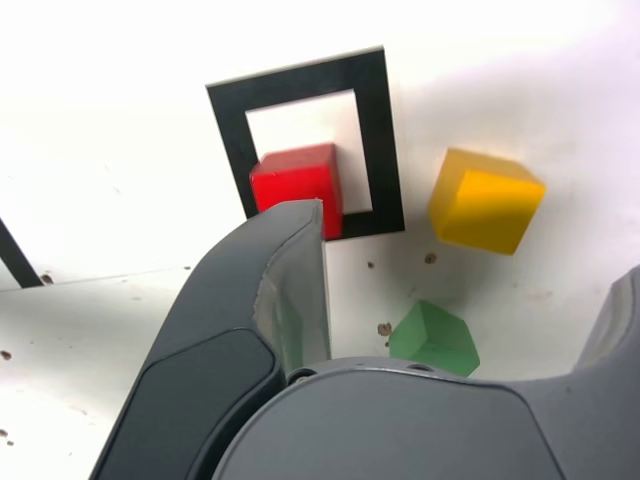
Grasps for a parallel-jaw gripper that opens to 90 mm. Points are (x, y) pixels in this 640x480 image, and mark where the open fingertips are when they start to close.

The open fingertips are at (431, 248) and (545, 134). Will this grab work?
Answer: Yes

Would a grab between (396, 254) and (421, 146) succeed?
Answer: No

